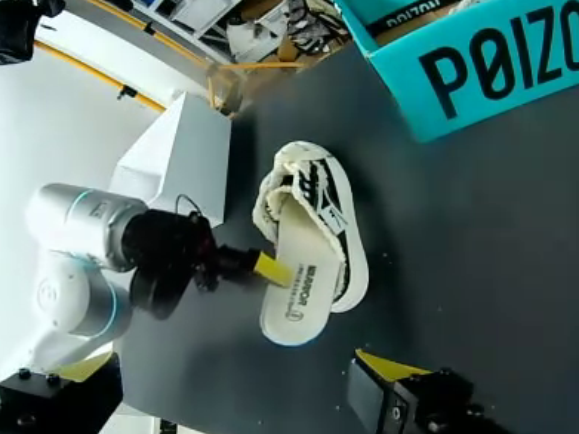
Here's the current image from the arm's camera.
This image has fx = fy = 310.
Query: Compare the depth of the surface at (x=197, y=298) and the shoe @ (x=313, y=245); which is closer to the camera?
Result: shoe @ (x=313, y=245)
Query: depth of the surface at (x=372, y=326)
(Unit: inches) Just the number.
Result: 12.9
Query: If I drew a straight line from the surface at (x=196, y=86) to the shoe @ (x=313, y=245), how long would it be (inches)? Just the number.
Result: 91.1
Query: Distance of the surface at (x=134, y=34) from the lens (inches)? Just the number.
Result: 70.5
